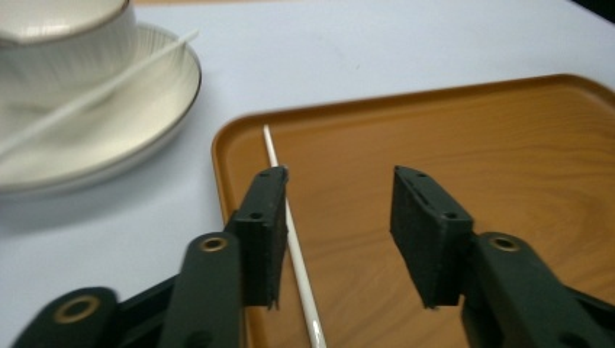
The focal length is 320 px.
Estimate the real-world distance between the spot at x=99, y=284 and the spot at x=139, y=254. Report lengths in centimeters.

I'd say 2.2 cm.

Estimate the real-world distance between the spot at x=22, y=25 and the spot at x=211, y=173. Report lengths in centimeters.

I'd say 16.9 cm.

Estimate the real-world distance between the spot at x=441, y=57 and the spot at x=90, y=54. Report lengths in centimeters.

I'd say 31.7 cm.

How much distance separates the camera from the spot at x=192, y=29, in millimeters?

I'd say 324 mm.

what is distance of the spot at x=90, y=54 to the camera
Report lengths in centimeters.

I'd estimate 18.1 cm.

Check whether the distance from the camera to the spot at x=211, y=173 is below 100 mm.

no

